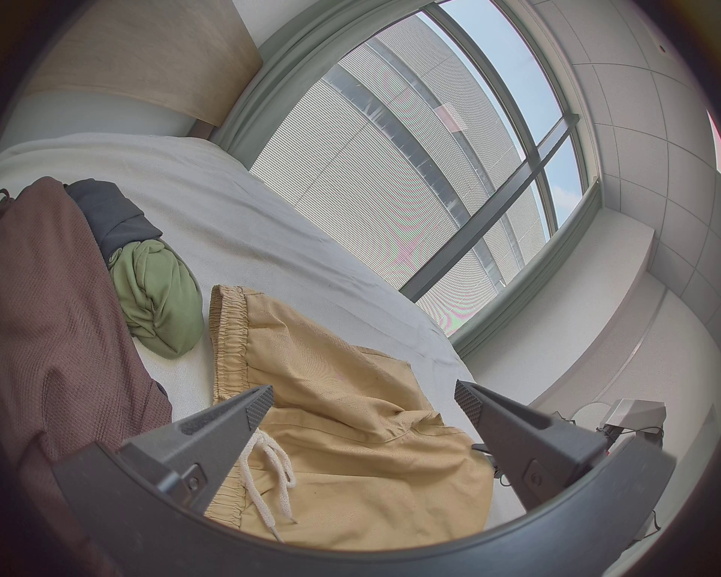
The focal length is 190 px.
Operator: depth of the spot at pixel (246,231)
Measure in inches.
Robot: ~15 in
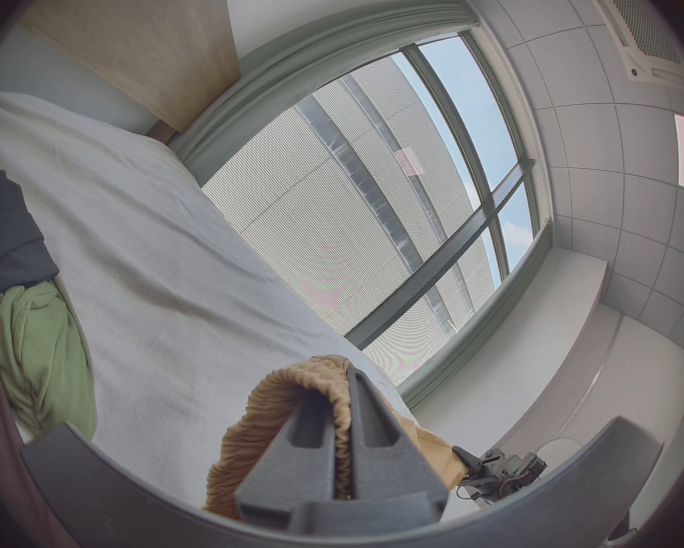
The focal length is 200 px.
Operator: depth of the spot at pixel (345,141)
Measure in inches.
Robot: ~40 in
